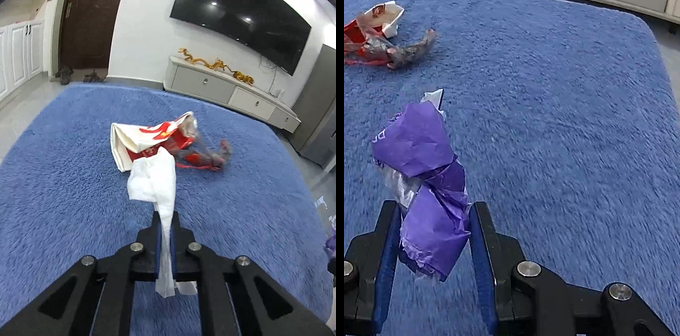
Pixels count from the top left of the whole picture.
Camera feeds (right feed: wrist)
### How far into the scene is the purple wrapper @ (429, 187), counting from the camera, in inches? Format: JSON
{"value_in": 4.2}

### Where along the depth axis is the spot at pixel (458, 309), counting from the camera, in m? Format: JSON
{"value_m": 0.161}

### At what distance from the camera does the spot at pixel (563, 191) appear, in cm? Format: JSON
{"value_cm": 21.6}

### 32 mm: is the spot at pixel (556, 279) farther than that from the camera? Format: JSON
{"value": true}

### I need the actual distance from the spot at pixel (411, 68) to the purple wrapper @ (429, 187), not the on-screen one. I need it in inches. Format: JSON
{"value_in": 8.9}

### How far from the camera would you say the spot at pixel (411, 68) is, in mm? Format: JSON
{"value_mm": 289}

